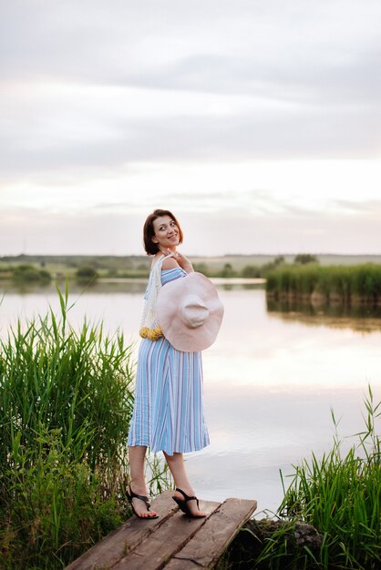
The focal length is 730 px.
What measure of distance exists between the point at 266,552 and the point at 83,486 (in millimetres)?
906

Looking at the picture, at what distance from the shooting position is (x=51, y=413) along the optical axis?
151 inches

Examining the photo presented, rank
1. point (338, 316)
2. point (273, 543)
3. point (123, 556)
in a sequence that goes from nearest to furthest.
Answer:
point (123, 556), point (273, 543), point (338, 316)

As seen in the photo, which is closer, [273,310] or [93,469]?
[93,469]

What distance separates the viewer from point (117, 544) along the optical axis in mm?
2943

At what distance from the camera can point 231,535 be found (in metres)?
3.10

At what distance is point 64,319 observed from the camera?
410 centimetres

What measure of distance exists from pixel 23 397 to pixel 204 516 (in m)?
1.13

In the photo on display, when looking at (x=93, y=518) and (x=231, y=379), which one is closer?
(x=93, y=518)

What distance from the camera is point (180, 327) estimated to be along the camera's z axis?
328cm

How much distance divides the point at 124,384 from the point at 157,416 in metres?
0.97

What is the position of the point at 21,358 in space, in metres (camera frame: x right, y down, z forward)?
(-0.94, 0.41, 4.06)

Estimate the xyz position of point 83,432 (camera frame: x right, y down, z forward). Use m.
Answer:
(-0.53, 0.73, 3.61)

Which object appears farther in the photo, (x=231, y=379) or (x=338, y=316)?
(x=338, y=316)

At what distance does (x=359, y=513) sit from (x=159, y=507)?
0.92 m

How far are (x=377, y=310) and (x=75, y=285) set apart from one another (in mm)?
34896

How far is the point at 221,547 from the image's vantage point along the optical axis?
297 centimetres

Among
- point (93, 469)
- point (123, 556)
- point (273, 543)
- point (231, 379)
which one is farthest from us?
point (231, 379)

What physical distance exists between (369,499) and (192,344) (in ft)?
3.98

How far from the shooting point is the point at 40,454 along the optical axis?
3.28 metres

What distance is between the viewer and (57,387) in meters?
3.84

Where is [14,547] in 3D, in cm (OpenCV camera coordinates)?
(-75, 112, 310)

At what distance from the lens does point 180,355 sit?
3299 mm
